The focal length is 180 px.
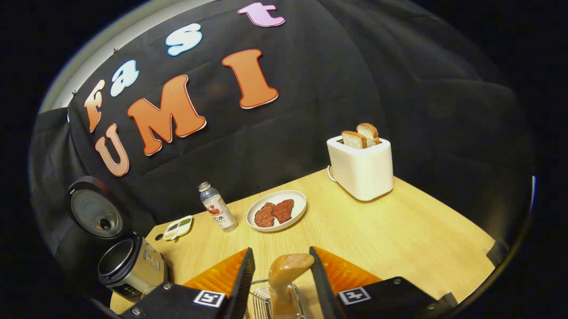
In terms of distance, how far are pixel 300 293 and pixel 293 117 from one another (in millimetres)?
643

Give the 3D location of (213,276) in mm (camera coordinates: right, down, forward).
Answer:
(-48, 88, 80)

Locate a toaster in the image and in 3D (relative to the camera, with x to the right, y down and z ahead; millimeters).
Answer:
(361,162), at (180, 5, 362)

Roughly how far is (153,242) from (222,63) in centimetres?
96.9

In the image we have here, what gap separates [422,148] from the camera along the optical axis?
22.19 inches

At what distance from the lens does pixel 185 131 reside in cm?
61.4

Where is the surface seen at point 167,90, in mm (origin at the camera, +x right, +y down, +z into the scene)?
(-494, -358, 548)

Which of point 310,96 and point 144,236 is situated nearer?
point 310,96

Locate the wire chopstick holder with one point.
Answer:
(277,314)

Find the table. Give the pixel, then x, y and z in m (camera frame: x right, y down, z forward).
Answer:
(404, 234), at (0.249, 0.164, 0.247)

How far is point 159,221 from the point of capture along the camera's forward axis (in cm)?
72.3

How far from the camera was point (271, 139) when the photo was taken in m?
0.67

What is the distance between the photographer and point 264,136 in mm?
667

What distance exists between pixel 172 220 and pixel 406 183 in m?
1.07

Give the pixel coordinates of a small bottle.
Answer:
(218, 207)

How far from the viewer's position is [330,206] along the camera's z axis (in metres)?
0.45

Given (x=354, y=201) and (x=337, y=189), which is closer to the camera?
(x=354, y=201)

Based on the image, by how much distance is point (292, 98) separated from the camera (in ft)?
2.09

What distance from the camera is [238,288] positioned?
0.07 metres

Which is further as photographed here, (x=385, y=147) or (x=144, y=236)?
(x=144, y=236)

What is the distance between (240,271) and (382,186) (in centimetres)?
40.6

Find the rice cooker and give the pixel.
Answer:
(130, 267)
